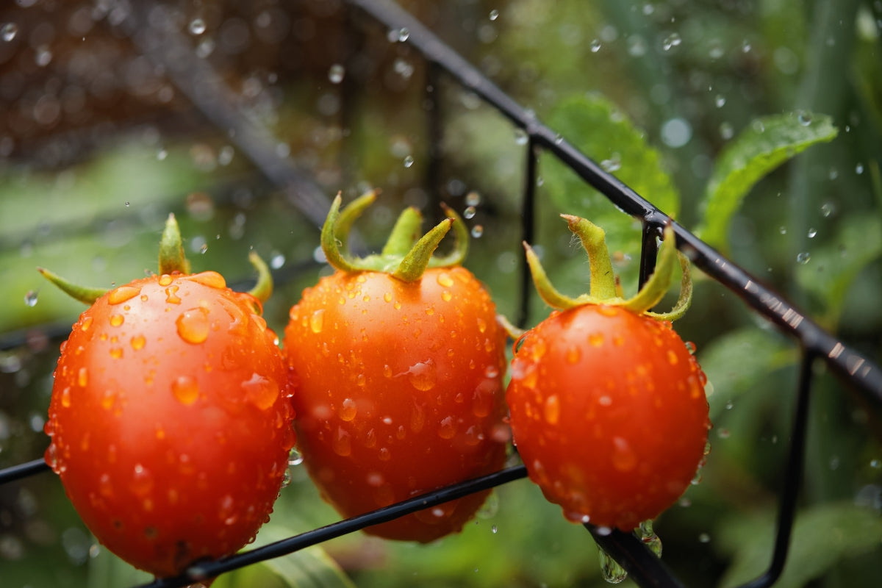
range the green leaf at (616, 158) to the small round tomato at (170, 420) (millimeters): 83
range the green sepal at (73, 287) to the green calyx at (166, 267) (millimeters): 11
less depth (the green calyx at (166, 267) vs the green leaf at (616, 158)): green calyx
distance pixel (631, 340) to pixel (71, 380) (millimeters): 65
